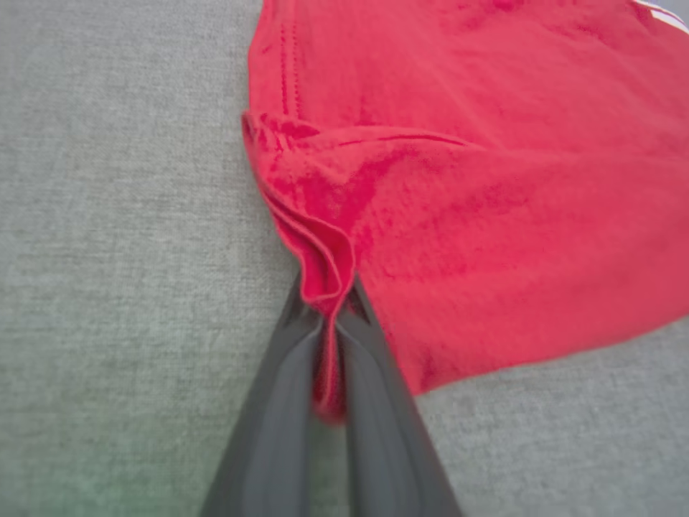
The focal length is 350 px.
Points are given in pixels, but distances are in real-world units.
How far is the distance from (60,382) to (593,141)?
0.21 metres

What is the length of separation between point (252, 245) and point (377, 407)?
57mm

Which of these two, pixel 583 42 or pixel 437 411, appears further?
pixel 583 42

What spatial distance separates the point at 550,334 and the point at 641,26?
0.26 metres

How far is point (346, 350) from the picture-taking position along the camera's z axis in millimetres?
75

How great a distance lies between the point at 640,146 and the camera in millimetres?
160

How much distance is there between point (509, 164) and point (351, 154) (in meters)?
0.06

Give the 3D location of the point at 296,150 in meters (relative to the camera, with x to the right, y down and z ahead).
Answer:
(-0.015, -0.034, 0.110)

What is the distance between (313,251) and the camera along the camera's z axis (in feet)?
0.32

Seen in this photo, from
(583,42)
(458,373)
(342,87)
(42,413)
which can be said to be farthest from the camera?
(583,42)

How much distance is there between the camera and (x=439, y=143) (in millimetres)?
117

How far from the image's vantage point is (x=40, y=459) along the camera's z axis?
0.07 meters

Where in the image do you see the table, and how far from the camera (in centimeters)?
[59,460], 7.3 centimeters

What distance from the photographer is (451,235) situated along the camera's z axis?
0.11 m

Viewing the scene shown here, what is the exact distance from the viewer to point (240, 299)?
0.09 meters

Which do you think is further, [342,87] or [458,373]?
[342,87]

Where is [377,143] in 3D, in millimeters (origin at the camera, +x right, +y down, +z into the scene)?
(10, -37, 112)

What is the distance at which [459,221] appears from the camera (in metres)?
0.11
